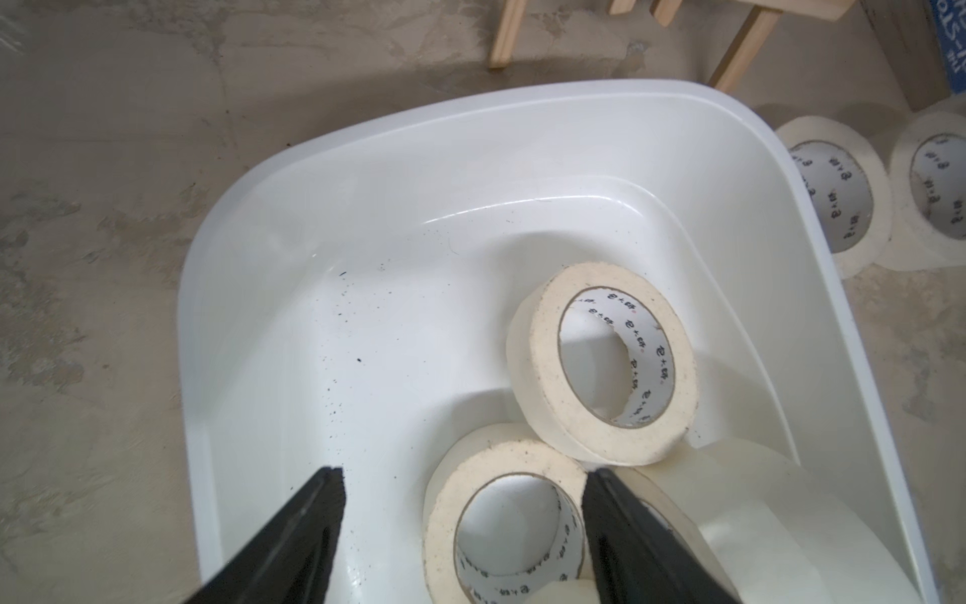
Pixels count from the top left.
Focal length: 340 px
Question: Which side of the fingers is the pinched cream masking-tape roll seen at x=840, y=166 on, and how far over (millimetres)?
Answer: 286 to the right

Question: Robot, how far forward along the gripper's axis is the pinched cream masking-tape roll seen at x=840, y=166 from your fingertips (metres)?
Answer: 0.210

